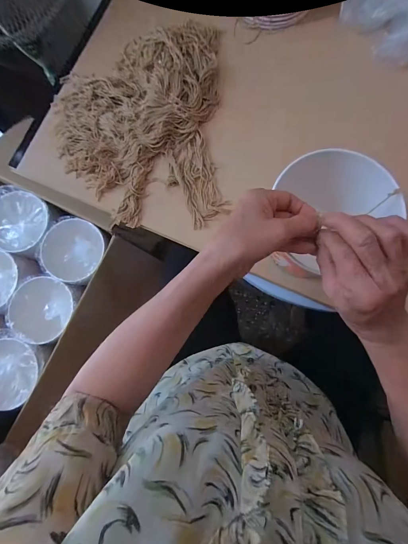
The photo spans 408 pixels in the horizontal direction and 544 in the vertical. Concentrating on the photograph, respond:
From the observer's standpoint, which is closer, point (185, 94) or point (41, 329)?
point (185, 94)

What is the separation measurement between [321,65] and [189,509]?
27.84 inches

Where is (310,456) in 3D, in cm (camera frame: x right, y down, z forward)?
(9.4, 16.3, 23.9)

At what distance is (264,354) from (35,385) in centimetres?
54.5

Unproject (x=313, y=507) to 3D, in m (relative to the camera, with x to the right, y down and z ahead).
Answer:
(0.081, 0.173, 0.199)

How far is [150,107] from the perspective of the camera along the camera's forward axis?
1.564ft

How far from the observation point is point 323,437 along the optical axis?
0.286 m

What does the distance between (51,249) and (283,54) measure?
686mm

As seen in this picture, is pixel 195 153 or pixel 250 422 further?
pixel 195 153

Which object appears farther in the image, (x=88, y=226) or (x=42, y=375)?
(x=88, y=226)

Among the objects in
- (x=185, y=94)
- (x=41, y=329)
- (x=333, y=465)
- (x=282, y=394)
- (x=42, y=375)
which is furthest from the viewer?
(x=41, y=329)

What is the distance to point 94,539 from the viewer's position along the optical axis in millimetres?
151

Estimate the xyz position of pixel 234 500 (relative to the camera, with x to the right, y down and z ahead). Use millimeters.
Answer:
(22, 165, 195)

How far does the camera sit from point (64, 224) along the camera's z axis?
0.713 metres

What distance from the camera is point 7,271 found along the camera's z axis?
709 millimetres

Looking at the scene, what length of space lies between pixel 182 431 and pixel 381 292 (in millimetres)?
209

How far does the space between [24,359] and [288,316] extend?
2.848 feet

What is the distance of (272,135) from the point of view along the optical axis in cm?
54.7

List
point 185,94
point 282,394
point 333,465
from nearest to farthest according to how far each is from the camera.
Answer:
point 333,465 < point 282,394 < point 185,94

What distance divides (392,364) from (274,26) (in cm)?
62.0

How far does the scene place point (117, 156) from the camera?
49.1 cm

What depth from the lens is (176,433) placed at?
229mm

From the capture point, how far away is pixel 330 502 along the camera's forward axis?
7.87 inches
